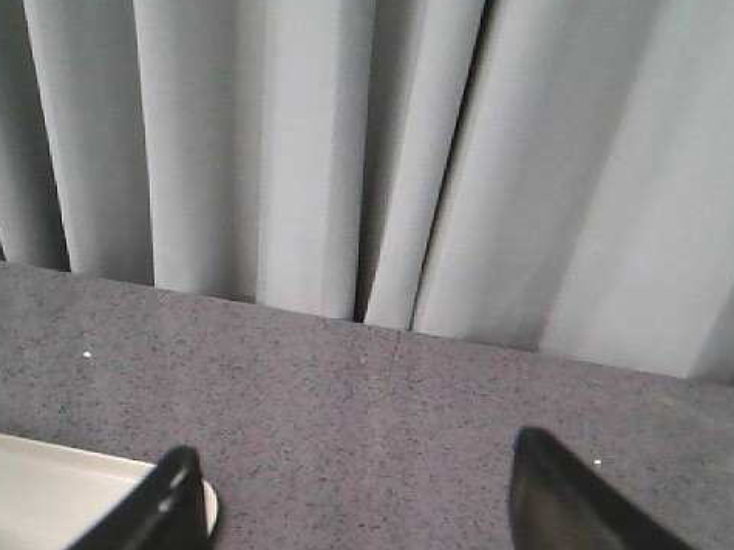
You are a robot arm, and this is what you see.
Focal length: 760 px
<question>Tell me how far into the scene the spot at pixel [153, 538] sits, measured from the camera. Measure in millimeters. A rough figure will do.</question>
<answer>85</answer>
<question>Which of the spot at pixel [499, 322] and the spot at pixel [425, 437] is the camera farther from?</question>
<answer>spot at pixel [499, 322]</answer>
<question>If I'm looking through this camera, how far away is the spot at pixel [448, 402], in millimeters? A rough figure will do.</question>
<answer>596</answer>
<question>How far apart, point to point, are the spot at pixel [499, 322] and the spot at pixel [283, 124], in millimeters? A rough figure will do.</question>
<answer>258</answer>
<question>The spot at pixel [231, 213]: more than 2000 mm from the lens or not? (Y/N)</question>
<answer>N</answer>
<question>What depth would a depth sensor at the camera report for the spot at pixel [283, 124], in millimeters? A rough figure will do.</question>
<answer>586</answer>
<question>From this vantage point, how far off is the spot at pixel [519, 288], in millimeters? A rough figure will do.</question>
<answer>660</answer>
